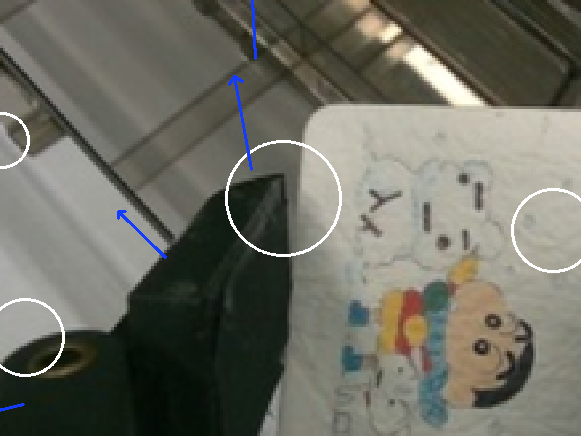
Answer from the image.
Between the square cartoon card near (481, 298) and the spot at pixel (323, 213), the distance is 2.4 cm.
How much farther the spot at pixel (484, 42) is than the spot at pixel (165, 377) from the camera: 7.3 cm.
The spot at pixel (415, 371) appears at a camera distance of 8.5 cm.
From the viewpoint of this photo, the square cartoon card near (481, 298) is 8.4 cm away.
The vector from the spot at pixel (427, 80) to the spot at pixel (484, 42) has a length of 2.9 cm.
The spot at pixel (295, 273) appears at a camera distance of 9.1 cm.
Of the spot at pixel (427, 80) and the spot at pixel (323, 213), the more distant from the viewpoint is the spot at pixel (427, 80).
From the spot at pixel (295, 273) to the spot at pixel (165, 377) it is 2.7 cm.
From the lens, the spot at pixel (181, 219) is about 22.7 cm away.
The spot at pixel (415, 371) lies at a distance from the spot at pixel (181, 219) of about 15.2 cm.
